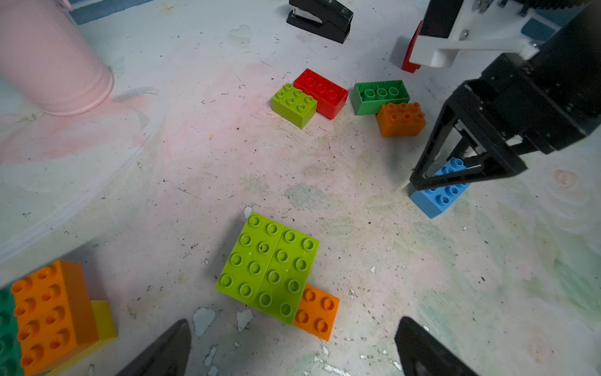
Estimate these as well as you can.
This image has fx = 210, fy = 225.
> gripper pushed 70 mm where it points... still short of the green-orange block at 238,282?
No
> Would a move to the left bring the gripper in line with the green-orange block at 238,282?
Yes
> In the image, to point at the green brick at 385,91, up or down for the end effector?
Up
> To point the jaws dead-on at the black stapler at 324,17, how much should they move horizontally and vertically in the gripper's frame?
Right: 46 mm; up: 174 mm
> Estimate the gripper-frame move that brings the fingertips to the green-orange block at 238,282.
Left: 42 mm; down: 36 mm; forward: 54 mm
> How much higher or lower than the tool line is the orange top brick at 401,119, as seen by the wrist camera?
Up: 56 mm
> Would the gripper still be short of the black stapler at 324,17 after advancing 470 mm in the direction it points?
No
